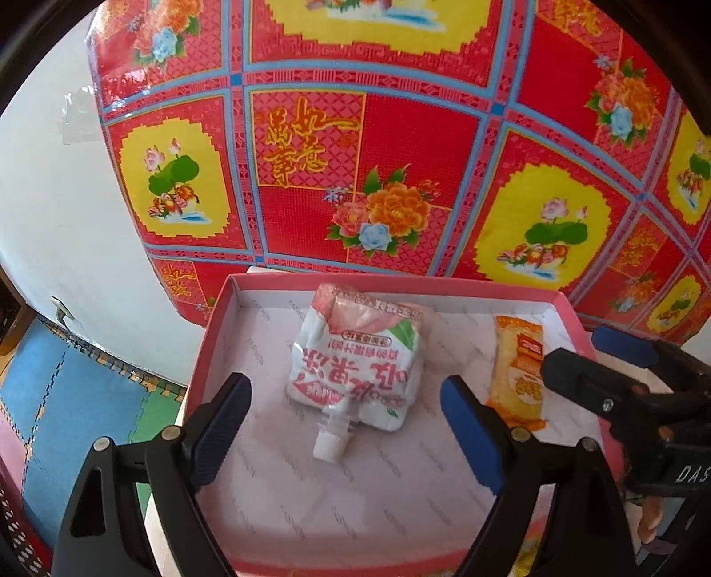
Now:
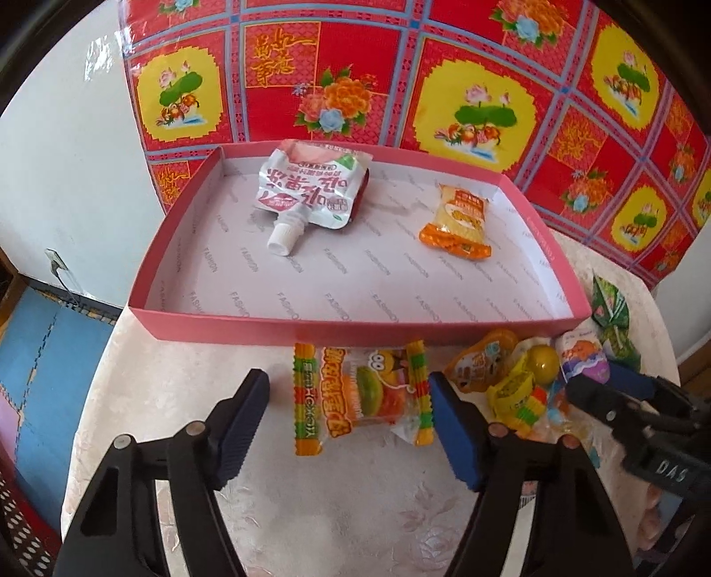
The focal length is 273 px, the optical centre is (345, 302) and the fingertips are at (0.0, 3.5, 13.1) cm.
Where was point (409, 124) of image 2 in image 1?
[470, 245]
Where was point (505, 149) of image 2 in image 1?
[568, 267]
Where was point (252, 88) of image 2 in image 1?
[267, 186]
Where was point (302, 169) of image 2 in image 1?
[347, 344]
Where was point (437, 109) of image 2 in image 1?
[507, 227]
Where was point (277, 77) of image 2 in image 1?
[303, 175]
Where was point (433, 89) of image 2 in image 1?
[506, 202]
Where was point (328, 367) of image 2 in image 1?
out of view
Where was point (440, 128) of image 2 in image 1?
[505, 250]
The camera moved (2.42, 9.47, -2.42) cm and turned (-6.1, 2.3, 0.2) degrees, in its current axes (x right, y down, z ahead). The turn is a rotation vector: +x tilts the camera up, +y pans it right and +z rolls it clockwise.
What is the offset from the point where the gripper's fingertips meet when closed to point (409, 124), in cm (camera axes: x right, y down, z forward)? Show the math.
Same point in image 1: (470, 245)
Lens distortion: too large to triangulate
Depth by eye: about 19.2 cm
Right of the camera: about 5.5 cm
Down from the camera: about -15.2 cm
Offset = (right, down, depth) - fingertips = (5.5, -15.2, 19.2) - (0.0, 3.5, 13.1) = (5.5, -18.7, 6.1) cm
Between the fingers? no
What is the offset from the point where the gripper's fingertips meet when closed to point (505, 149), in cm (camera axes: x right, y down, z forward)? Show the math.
Same point in image 1: (568, 267)
Lens distortion: too large to triangulate
Depth by eye: about 18.9 cm
Right of the camera: about 14.7 cm
Down from the camera: about -14.1 cm
Offset = (right, down, depth) - fingertips = (14.7, -14.1, 18.9) - (0.0, 3.5, 13.1) = (14.7, -17.6, 5.8) cm
Between the fingers? no
